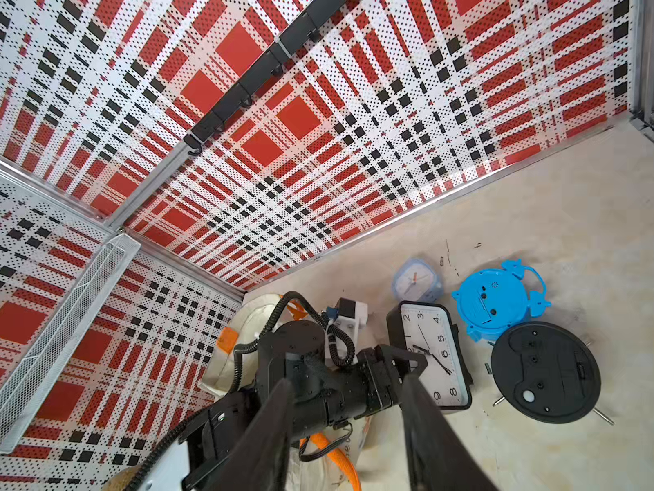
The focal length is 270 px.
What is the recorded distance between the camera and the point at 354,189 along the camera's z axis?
2.348 feet

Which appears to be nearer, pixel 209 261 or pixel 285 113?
pixel 285 113

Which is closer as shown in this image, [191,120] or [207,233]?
[191,120]

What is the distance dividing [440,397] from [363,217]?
47.1 centimetres

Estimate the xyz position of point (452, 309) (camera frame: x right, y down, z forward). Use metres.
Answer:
(0.242, 0.113, 0.517)

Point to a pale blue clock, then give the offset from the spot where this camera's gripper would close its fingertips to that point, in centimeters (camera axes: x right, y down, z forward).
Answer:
(415,282), offset (18.6, 2.4, 48.3)

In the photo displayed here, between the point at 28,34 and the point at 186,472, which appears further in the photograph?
the point at 28,34

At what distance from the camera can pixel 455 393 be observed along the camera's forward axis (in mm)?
426

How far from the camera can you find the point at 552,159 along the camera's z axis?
0.547 m

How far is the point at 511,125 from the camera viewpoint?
22.09 inches

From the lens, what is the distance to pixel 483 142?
1.949ft

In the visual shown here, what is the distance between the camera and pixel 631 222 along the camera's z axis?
15.95 inches

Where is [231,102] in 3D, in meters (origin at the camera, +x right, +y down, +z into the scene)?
(-0.183, -0.259, 0.540)

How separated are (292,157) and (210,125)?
17.9 cm

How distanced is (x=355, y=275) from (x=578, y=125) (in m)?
0.573

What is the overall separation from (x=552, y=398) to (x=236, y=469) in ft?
1.382

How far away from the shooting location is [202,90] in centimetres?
54.4

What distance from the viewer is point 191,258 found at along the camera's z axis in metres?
0.943

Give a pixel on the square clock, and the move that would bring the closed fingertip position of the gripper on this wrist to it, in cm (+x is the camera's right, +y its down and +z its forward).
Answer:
[435, 336], offset (18.5, 9.9, 38.0)
